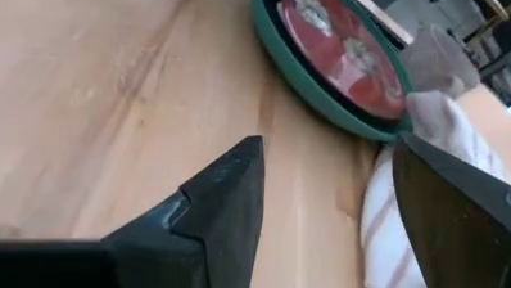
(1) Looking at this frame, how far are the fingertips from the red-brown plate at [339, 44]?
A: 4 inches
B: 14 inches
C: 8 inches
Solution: B: 14 inches
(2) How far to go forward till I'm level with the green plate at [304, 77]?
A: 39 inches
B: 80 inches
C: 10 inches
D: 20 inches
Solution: C: 10 inches
